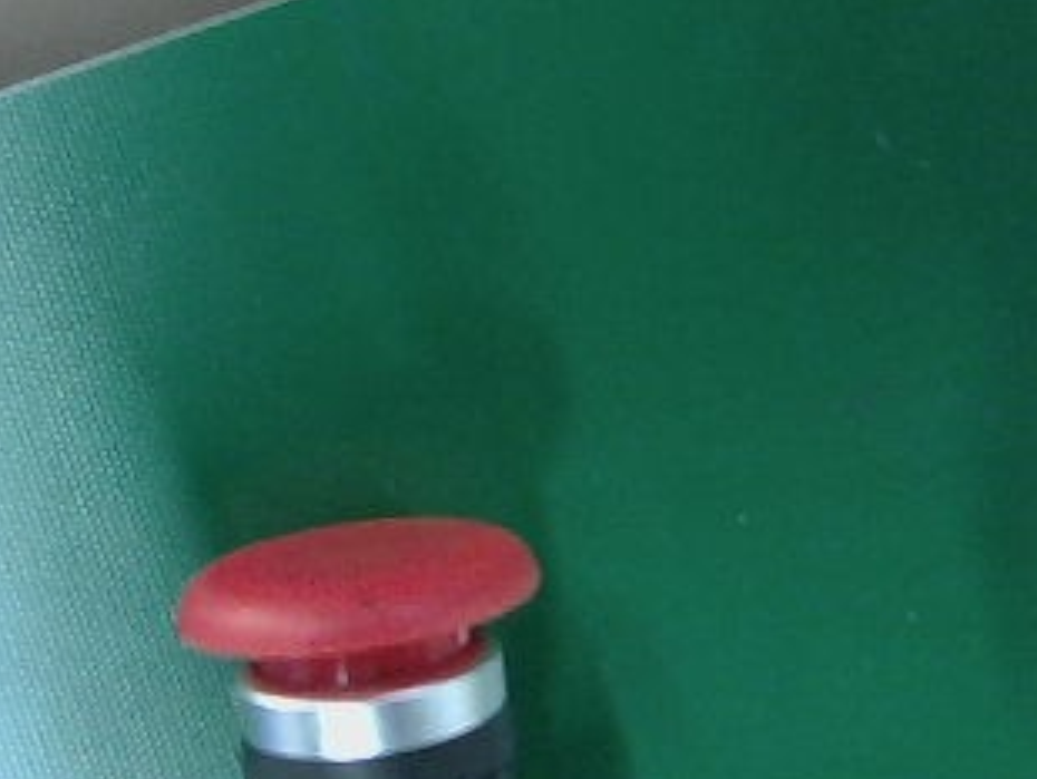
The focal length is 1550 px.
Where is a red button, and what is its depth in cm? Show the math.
Position in the image: (346, 610)
Edge pixels: (183, 632), (540, 581)
Size in the image = √((540 - 183)² + (632 - 581)²) = 361 px
Actual size ≈ 3.9 cm
Depth = focal length × actual size / size in the image = 1550 × 3.9 / 361 = 16.7 cm
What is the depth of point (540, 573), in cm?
18.3
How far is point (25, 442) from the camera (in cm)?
18.3
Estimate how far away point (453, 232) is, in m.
0.18
